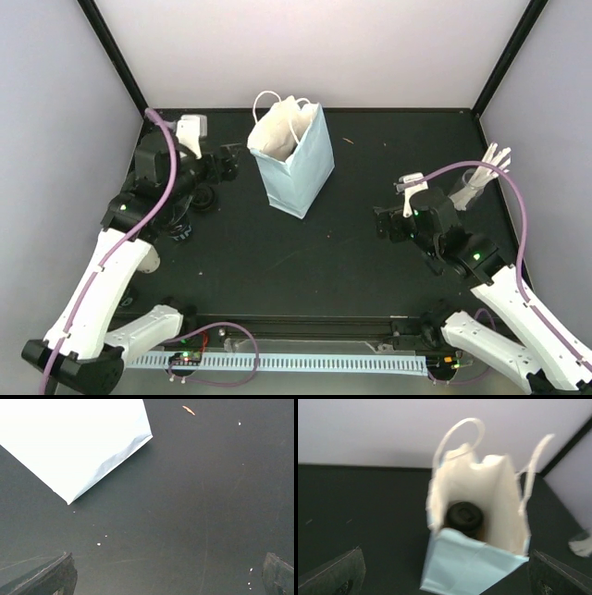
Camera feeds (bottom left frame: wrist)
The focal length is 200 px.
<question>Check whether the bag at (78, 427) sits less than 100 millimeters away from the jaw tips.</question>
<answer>nope</answer>
